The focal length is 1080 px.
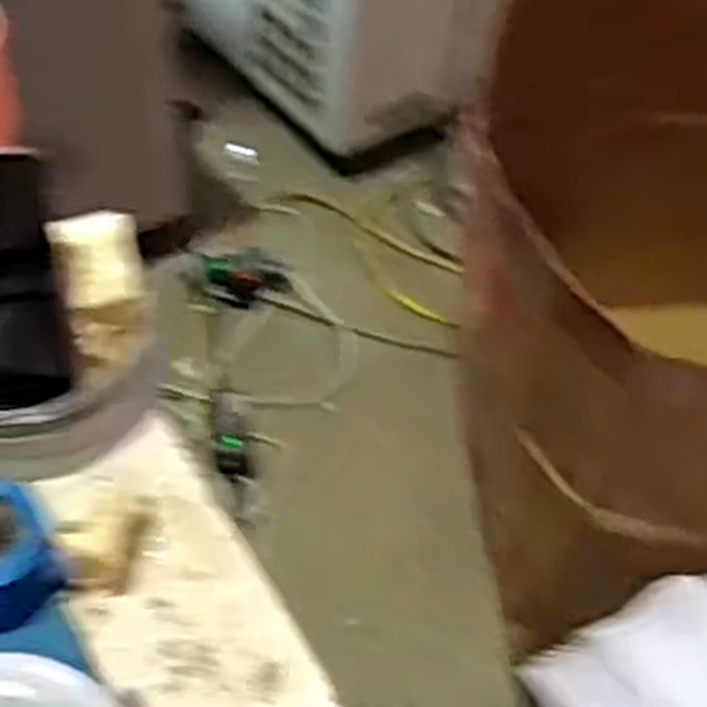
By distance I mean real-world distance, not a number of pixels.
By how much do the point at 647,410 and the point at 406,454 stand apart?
0.66 metres

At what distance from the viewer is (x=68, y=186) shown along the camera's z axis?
1458mm

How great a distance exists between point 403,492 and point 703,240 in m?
0.57

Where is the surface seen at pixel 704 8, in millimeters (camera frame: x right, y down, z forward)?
(452, -446, 1428)

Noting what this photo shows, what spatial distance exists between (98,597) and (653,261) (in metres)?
1.27

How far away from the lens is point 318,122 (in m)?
1.82

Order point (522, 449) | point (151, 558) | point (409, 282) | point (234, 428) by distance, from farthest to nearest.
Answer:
1. point (409, 282)
2. point (234, 428)
3. point (522, 449)
4. point (151, 558)

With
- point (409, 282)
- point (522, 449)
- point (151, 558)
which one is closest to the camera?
point (151, 558)

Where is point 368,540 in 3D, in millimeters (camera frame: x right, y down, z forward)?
(20, 254, 1467)

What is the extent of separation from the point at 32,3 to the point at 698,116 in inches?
35.96

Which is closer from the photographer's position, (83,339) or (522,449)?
(83,339)

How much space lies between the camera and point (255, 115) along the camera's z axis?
1886 mm

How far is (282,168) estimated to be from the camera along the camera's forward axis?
6.144ft

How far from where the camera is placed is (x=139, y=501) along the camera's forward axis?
2.112 feet

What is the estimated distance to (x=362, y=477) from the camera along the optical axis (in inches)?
59.62

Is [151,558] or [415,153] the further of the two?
[415,153]

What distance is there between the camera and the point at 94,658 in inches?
22.49

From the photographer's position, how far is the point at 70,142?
1445 millimetres

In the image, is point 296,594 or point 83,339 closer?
point 83,339

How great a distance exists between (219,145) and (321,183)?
20.6 centimetres

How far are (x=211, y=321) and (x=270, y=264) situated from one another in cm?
14.2

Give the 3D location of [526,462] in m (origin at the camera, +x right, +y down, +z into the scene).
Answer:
(0.176, 0.111, 1.113)

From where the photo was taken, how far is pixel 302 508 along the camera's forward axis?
57.08 inches
